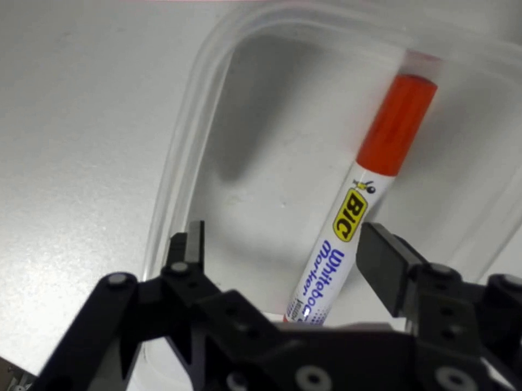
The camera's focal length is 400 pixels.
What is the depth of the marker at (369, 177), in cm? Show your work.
Actual size ≈ 12.2 cm
Edge pixels: (300, 321), (419, 76)
Apparent size = √((419 − 300)² + (321 − 76)²) = 272 px
Distance = focal length × actual size / apparent size = 400 × 12.2 / 272 = 17.9 cm
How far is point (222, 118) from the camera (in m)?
0.17
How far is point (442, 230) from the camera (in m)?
0.19
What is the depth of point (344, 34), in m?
0.15
